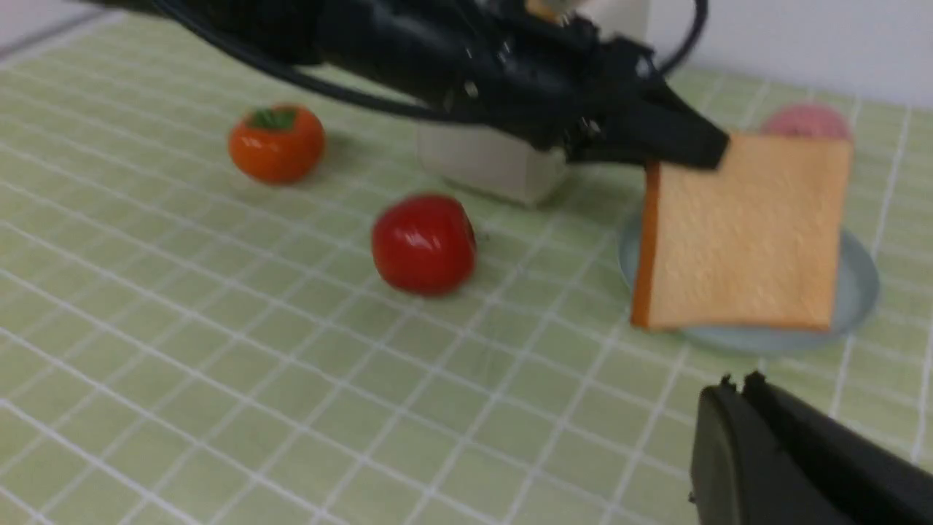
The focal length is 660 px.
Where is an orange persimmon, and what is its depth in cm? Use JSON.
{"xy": [277, 141], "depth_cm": 59.4}
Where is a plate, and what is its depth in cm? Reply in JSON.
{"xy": [766, 341], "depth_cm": 44.8}
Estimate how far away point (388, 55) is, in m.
0.313
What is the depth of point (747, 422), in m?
0.095
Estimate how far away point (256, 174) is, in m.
0.607
